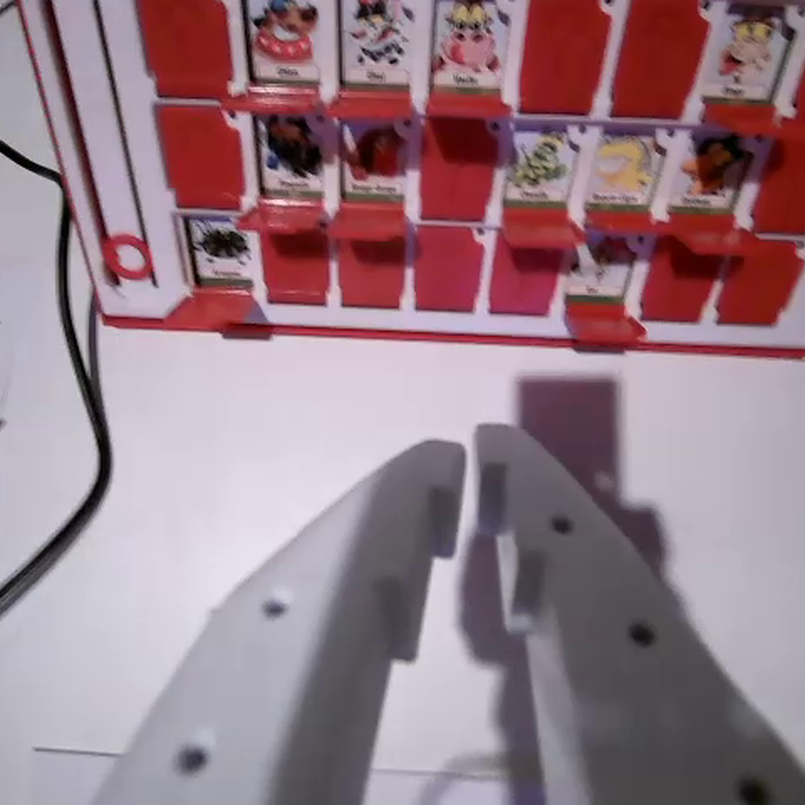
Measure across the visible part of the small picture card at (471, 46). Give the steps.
Actual size ≈ 2.4 cm
Endpoints: (434, 44), (505, 48)
Size in the image = √((505 - 434)² + (48 - 44)²) = 71 px
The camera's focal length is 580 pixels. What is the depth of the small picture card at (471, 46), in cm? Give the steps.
Depth = focal length · actual size / size in the image = 580 · 2.4 / 71 = 19.6 cm
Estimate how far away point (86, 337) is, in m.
0.261
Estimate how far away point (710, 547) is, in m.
0.238
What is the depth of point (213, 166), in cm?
21.7
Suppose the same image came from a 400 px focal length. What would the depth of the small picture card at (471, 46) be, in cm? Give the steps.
Depth = focal length · actual size / size in the image = 400 · 2.4 / 71 = 13.5 cm
